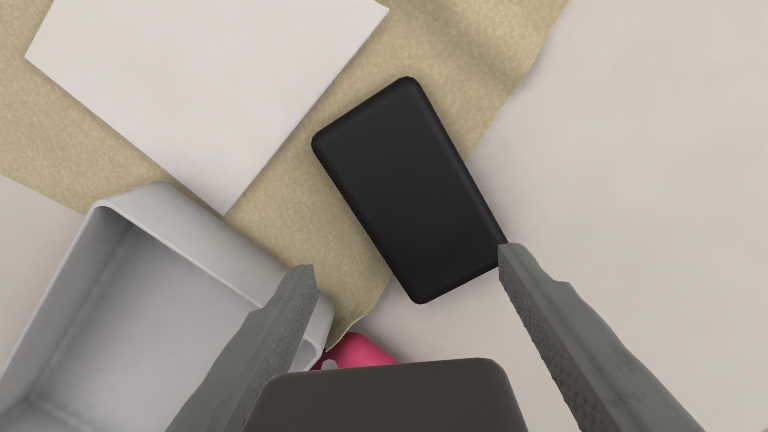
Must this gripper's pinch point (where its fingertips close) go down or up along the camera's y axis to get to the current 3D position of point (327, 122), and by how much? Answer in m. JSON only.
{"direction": "up", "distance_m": 0.079}

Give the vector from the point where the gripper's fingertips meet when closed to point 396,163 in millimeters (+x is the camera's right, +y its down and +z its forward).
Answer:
(-3, -52, 33)

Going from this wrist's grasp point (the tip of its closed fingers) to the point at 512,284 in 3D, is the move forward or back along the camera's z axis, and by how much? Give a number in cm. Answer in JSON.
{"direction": "back", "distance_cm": 2.5}

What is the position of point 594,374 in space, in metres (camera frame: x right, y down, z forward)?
(0.047, 0.036, 0.084)

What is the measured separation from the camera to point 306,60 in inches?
8.11

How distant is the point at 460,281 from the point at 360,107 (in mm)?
113

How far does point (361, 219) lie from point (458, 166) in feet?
0.199

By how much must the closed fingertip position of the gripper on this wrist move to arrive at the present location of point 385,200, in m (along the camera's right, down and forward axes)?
(-0.009, -0.033, 0.039)

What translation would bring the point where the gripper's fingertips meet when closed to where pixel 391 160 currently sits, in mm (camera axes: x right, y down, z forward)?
(-6, -54, 32)

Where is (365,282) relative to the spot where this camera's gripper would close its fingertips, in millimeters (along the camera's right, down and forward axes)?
(-22, 19, 79)

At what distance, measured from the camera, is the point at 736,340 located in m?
0.250

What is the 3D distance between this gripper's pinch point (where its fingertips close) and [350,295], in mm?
93

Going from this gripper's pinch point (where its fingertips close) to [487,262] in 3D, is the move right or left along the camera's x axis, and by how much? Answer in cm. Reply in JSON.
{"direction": "right", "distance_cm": 4.9}

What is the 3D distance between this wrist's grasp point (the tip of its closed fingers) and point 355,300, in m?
0.094

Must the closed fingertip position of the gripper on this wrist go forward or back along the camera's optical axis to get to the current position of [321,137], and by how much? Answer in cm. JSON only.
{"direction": "forward", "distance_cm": 3.2}

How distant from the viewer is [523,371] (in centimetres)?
26.4

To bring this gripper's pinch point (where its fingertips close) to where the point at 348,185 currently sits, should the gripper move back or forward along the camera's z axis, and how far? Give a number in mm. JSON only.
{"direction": "forward", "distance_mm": 38}

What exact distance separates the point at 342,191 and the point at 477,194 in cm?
7.4

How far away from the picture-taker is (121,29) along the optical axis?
0.205 meters

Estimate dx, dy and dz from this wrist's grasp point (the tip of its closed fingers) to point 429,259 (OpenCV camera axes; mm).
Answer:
(17, 0, 48)
